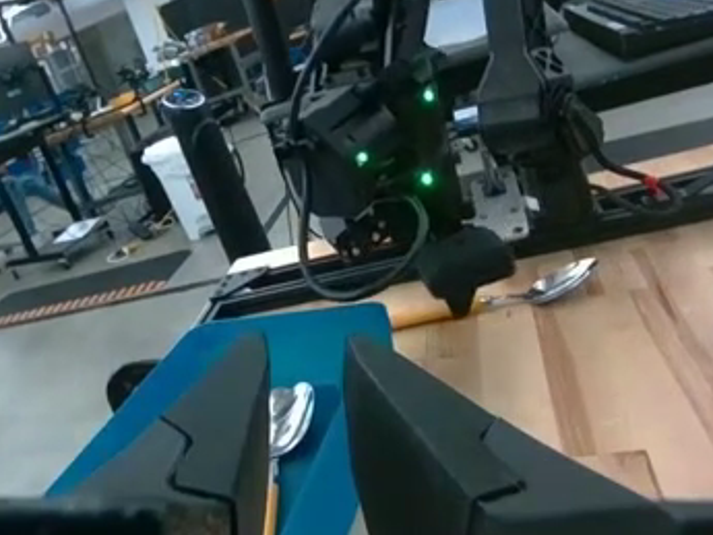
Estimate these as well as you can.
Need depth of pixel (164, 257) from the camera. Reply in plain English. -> I'd estimate 385.8 cm.
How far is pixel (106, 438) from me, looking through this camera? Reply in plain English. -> Approximately 46.1 cm.
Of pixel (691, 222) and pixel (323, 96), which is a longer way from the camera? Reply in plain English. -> Pixel (691, 222), it's more distant.
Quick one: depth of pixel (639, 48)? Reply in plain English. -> I'd say 95.6 cm.
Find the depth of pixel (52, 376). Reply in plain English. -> Somewhere near 284.1 cm.
